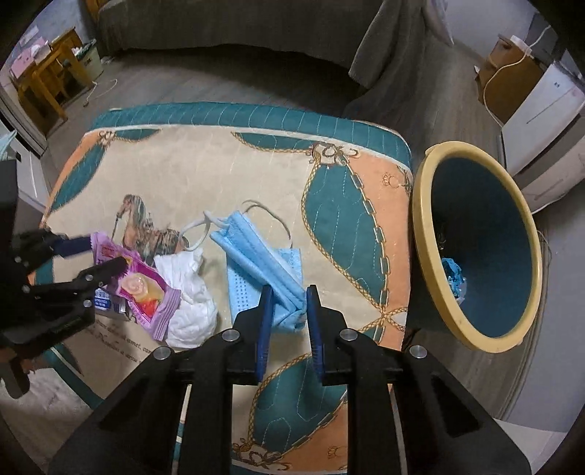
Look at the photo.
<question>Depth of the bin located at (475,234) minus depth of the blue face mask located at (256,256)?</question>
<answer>16.5 centimeters</answer>
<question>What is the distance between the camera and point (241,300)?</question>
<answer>12.8 centimeters</answer>
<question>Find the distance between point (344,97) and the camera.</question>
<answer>58.9 centimeters</answer>
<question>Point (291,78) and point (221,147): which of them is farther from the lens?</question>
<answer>Point (291,78)</answer>
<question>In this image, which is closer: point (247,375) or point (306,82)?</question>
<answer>Point (247,375)</answer>
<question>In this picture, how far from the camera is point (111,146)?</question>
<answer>22.6 centimeters</answer>
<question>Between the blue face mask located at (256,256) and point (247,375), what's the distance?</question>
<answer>7.2 centimeters</answer>
